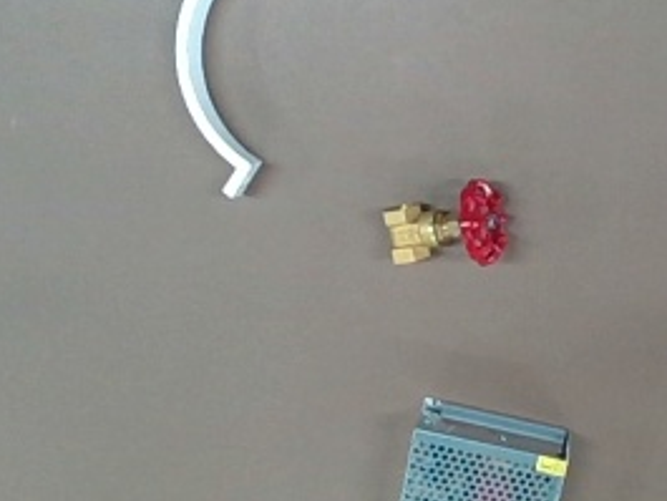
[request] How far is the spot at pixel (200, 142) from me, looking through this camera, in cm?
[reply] 64.9 centimetres
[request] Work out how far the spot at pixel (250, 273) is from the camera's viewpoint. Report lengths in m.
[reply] 0.660 metres
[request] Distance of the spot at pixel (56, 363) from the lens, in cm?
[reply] 70.7 centimetres
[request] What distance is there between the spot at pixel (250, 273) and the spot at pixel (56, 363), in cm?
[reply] 15.3 centimetres
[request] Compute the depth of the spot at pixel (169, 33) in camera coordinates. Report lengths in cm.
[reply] 63.9 centimetres
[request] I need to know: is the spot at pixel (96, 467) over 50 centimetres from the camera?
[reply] Yes
